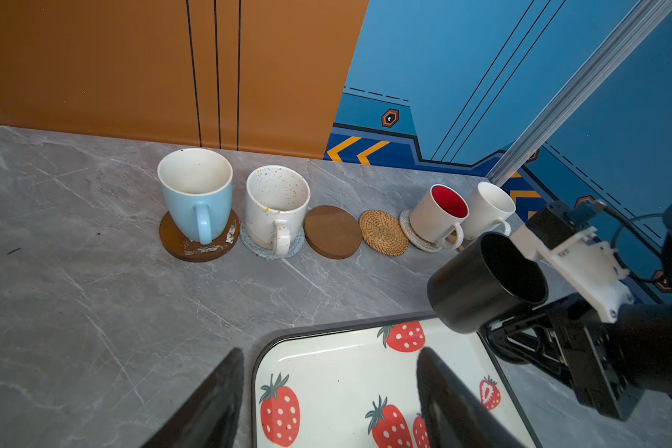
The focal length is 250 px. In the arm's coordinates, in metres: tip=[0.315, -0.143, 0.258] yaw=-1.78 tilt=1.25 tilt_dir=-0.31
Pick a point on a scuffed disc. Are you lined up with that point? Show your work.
Scuffed disc: pixel (180, 245)
Where the gripper would land if lowered vertically: (261, 438)
Gap right in the image: about -0.148 m
Gap up in the image: about 0.197 m
Image right, in the arm's axes = (cos(yaw), sin(yaw)) = (cos(-1.78), sin(-1.78)) = (-0.208, -0.978)
Image up, in the arm's axes = (-sin(yaw), cos(yaw)) = (0.978, -0.208)
Move = gap right * image right + gap up * image up = -0.148 * (-0.208, -0.978) + 0.197 * (0.978, -0.208) = (0.223, 0.104) m
Target = tip + move = (0.315, -0.143) + (0.223, 0.104) = (0.538, -0.039) m
Length of the move = sqrt(0.223^2 + 0.104^2) = 0.246 m
Lined up (within 0.02 m)? 0.246 >= 0.02, so no
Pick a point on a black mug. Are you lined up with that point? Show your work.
Black mug: pixel (470, 286)
Where the gripper would land if lowered vertically: (261, 438)
Gap right in the image: about 0.188 m
Gap up in the image: about 0.110 m
Image right, in the arm's axes = (cos(yaw), sin(yaw)) = (cos(-1.78), sin(-1.78)) = (-0.208, -0.978)
Image up, in the arm's axes = (-sin(yaw), cos(yaw)) = (0.978, -0.208)
Move = gap right * image right + gap up * image up = 0.188 * (-0.208, -0.978) + 0.110 * (0.978, -0.208) = (0.068, -0.207) m
Target = tip + move = (0.315, -0.143) + (0.068, -0.207) = (0.383, -0.350) m
Length of the move = sqrt(0.068^2 + (-0.207)^2) = 0.218 m
Lined up (within 0.02 m)? 0.218 >= 0.02, so no
